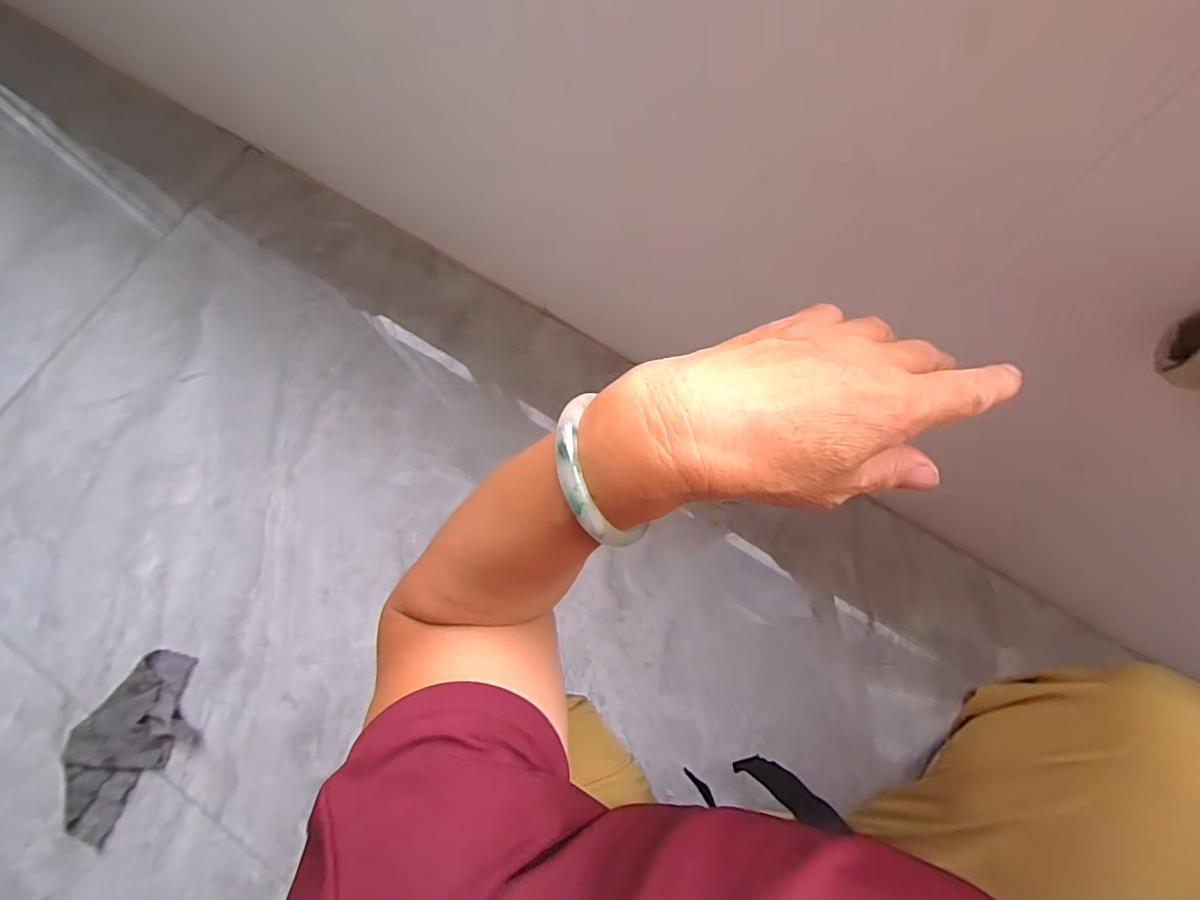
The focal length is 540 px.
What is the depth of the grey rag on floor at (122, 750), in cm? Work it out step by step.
Edges: (197, 660), (65, 804)
Physical size ≈ 24.6 cm
Size in the image = √((197 − 65)² + (804 − 660)²) = 195 px
Distance from the camera = focal length × physical size ÷ size in the image = 540 × 24.6 ÷ 195 = 68.1 cm
